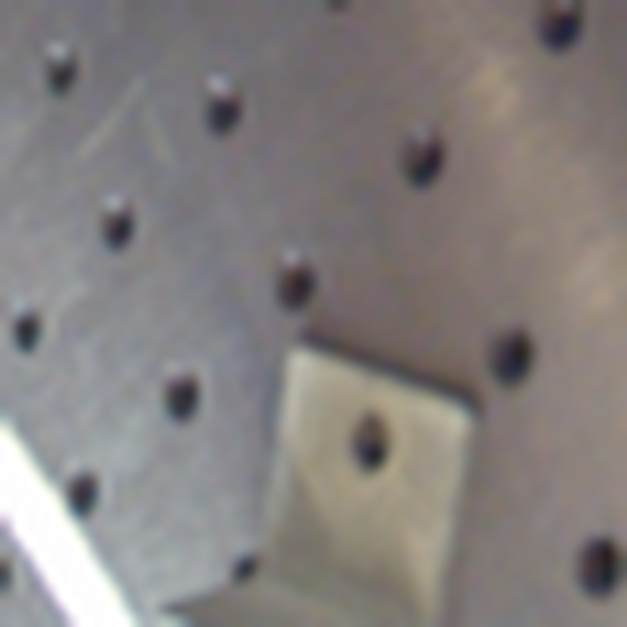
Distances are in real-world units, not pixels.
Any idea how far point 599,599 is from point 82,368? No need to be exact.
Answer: 3 inches
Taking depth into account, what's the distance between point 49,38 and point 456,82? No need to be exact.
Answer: 3 inches
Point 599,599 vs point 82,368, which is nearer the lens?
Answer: point 599,599
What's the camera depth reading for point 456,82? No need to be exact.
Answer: 6 inches
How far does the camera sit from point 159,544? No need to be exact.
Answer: 7 inches
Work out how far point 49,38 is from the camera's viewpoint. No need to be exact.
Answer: 7 inches
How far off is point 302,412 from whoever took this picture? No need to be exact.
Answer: 6 inches
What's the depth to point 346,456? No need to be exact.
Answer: 6 inches
